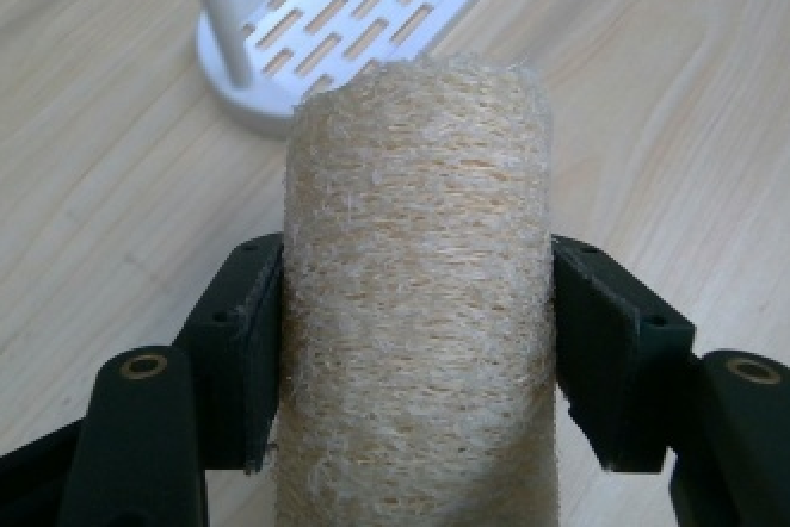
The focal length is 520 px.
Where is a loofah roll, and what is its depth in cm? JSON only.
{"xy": [414, 435], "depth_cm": 6.1}
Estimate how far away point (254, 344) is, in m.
0.07
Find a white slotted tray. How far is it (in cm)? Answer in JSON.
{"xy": [337, 13], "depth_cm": 19.0}
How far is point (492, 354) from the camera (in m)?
0.06
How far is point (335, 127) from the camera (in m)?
0.07
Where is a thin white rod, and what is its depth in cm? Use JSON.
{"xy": [225, 20], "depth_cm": 13.6}
